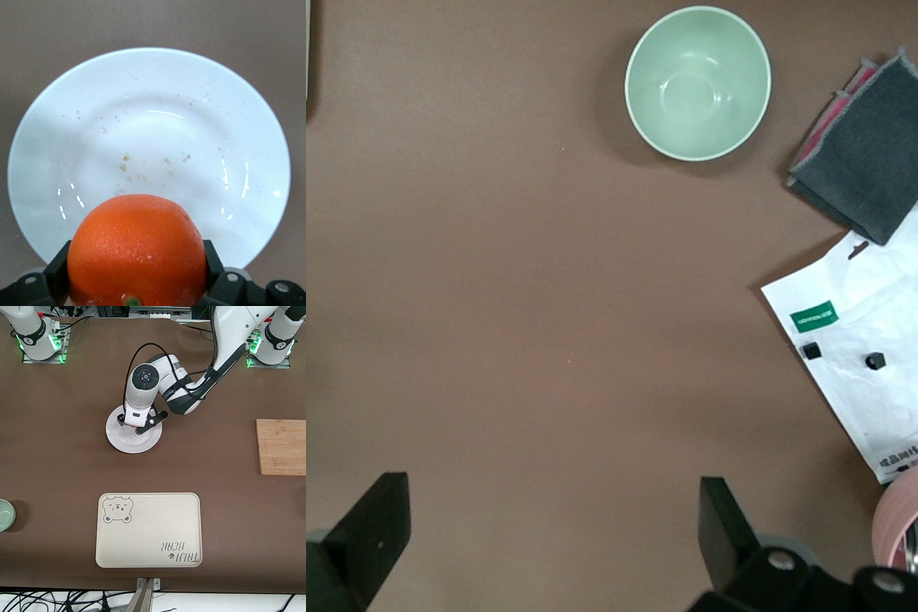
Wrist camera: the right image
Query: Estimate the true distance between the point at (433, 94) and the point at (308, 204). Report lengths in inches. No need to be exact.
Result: 7 inches
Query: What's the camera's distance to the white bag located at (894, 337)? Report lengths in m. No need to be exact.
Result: 0.51 metres
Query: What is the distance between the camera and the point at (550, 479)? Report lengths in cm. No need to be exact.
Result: 55 centimetres
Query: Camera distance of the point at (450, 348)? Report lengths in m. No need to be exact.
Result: 0.51 metres
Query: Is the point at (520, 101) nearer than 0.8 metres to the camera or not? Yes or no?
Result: yes
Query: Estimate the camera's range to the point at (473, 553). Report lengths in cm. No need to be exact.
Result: 57 centimetres
